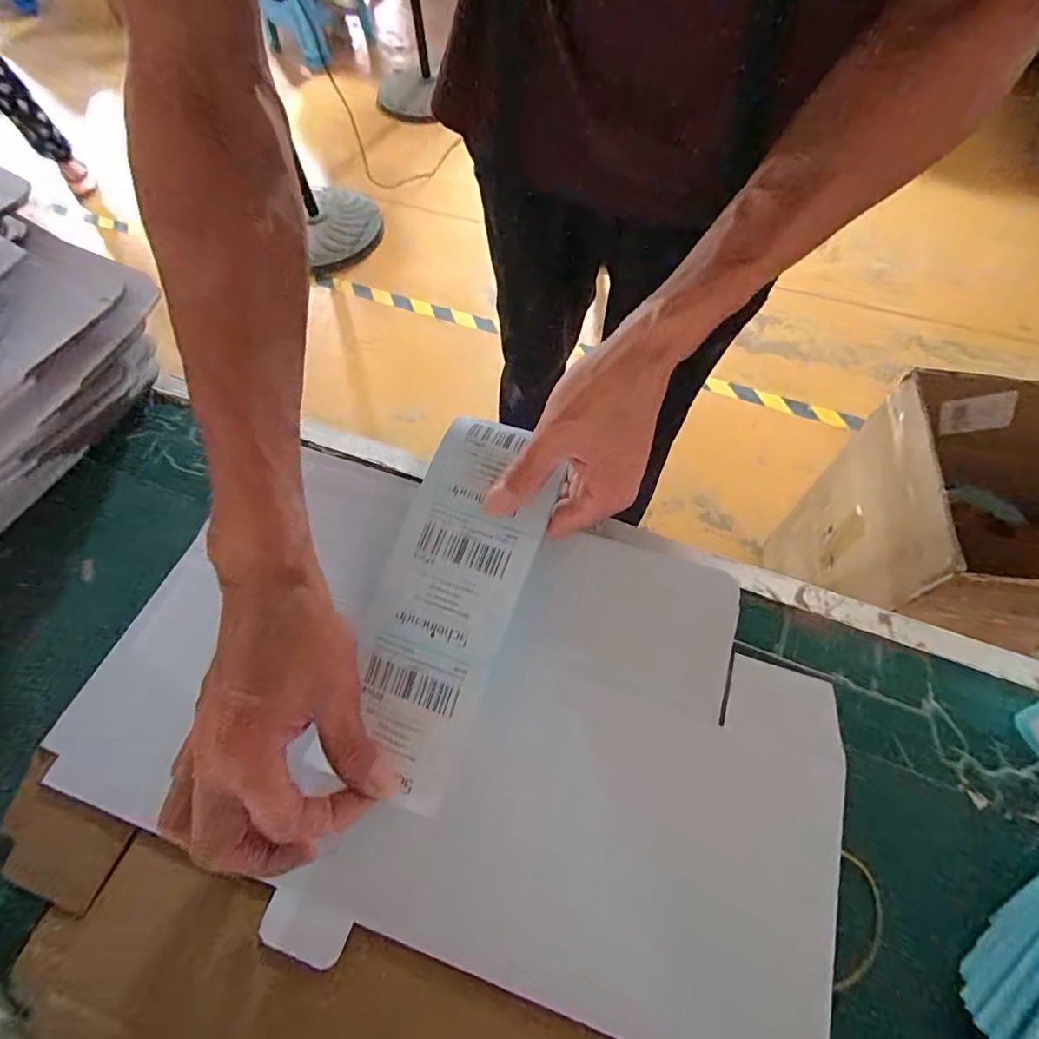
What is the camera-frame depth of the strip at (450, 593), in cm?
32.1
